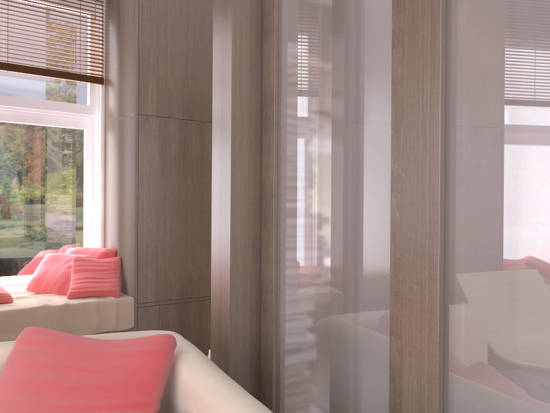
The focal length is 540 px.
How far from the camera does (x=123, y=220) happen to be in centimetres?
387

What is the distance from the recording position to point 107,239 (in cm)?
413

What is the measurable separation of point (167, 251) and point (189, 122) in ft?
3.15

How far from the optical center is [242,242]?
1.76 m

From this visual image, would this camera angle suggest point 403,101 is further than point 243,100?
No

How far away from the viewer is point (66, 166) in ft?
13.6

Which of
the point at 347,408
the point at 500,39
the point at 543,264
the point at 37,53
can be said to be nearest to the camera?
the point at 543,264

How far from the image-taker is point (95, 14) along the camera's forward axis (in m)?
4.12

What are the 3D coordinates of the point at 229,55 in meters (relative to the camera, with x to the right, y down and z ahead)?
(-0.15, -0.49, 1.76)

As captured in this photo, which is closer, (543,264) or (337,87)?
(543,264)

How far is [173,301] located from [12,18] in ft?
7.56

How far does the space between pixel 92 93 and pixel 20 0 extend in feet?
2.63

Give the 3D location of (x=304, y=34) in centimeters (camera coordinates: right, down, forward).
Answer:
(8, -49, 154)

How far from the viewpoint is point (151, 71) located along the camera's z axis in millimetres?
3790

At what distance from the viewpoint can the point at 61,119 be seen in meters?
4.09

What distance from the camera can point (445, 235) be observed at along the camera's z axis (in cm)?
95

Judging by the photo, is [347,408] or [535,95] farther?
[347,408]

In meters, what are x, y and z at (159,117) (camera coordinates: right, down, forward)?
(-0.82, -0.63, 3.83)

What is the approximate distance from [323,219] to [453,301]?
0.55 meters

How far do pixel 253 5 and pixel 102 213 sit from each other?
111 inches

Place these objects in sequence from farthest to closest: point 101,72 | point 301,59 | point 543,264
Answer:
1. point 101,72
2. point 301,59
3. point 543,264

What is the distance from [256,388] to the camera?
69.9 inches

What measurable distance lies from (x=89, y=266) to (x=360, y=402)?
9.57 ft
